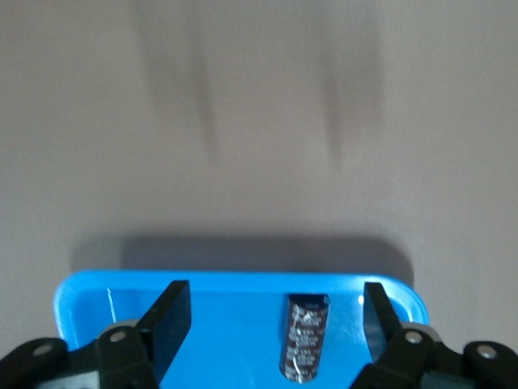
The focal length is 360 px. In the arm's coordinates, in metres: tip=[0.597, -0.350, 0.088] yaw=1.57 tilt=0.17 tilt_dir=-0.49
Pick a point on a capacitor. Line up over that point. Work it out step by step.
Capacitor: at (305, 334)
Going straight down, the gripper lands at: (295, 226)
Offset right in the image: about 0.009 m
Offset up in the image: about -0.067 m
Image right, in the arm's axes = (cos(yaw), sin(yaw)) = (cos(1.57), sin(1.57)) = (0.001, 1.000)
Image up, in the arm's axes = (-sin(yaw), cos(yaw)) = (-1.000, 0.001)
Move = offset right * image right + offset up * image up = 0.009 * (0.001, 1.000) + (-0.067) * (-1.000, 0.001) = (0.067, 0.009) m
New position = tip + move = (0.597, -0.350) + (0.067, 0.009) = (0.664, -0.341) m
Distance to move = sqrt(0.067^2 + 0.009^2) = 0.068 m
Lined up to begin with (within 0.02 m)? 0.068 >= 0.02, so no
